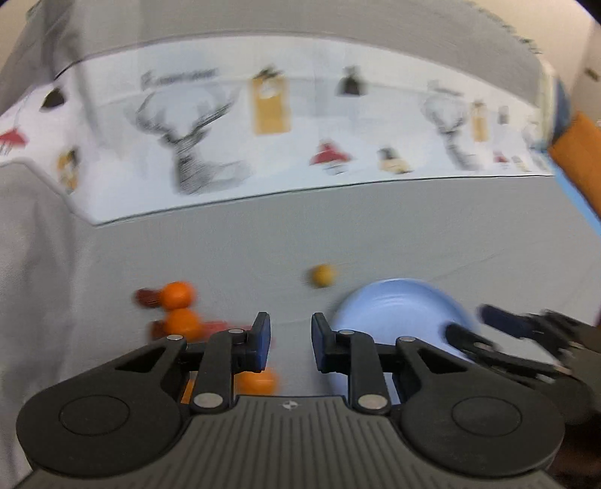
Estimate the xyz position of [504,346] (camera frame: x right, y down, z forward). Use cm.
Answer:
(32.6, 14.7, 31.8)

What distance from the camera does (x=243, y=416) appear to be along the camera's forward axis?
5.5 cm

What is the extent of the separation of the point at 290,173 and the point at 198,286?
258 mm

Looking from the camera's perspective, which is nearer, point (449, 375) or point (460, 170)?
point (449, 375)

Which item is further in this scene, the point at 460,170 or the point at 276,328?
the point at 460,170

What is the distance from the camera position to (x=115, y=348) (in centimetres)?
25.3

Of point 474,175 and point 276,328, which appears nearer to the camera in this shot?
point 276,328

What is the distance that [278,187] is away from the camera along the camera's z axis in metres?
0.456

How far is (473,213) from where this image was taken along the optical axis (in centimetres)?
50.6

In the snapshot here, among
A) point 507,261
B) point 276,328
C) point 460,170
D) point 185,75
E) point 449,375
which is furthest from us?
point 460,170

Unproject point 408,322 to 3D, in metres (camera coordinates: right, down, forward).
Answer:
(0.149, 0.091, 0.326)

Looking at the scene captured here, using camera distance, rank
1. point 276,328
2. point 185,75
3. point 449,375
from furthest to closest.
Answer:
1. point 185,75
2. point 276,328
3. point 449,375

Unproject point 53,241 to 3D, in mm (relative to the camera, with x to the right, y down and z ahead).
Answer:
(-288, -11, 244)

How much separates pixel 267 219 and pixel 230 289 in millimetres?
128

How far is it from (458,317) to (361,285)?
14.3cm

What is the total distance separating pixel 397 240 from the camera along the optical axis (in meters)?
0.421

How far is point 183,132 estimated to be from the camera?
0.428 meters

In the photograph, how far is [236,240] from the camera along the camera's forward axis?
0.377m

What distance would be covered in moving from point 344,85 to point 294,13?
7.16 inches

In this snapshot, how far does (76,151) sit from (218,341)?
0.412 m

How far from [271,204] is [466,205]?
0.423 metres

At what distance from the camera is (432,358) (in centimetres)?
8.1

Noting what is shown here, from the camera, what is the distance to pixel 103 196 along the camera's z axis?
1.213 feet
